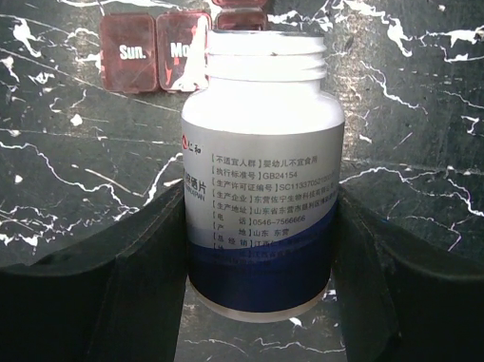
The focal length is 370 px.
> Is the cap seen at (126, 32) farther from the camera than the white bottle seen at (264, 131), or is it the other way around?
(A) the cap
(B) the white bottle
(A)
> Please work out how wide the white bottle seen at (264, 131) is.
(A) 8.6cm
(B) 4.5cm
(B)
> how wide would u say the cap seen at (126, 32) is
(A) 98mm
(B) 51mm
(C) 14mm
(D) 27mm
(D)
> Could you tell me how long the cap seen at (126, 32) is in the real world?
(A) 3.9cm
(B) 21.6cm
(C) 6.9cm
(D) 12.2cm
(A)
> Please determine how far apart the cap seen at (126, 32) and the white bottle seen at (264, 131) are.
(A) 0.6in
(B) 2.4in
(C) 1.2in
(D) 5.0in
(D)
